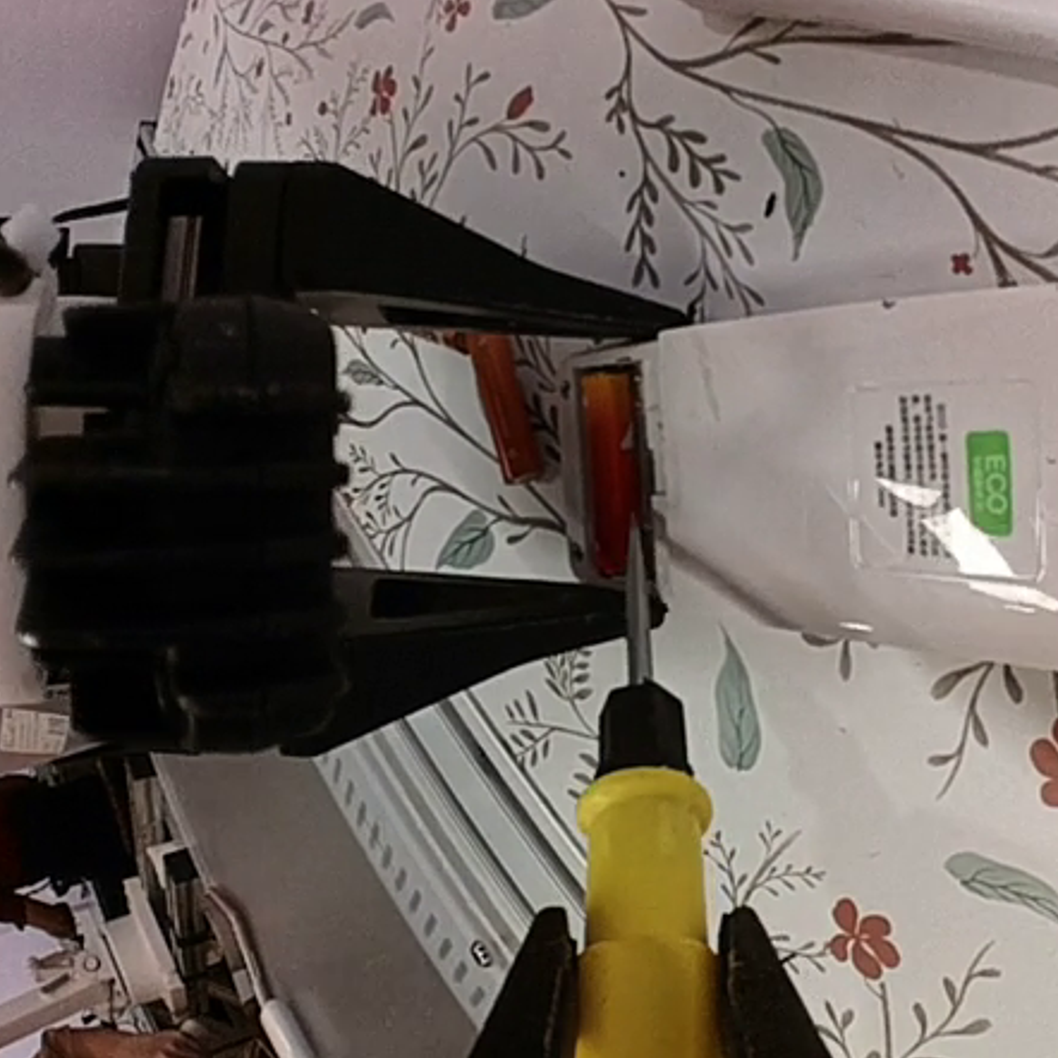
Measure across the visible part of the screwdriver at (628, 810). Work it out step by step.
Actual size ≈ 1.8 cm
Edge pixels: (578, 810), (709, 810)
Size in pixels = 709 − 578 = 131 px
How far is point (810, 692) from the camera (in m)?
0.157
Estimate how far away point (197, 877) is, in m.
0.591
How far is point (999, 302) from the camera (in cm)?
10.4
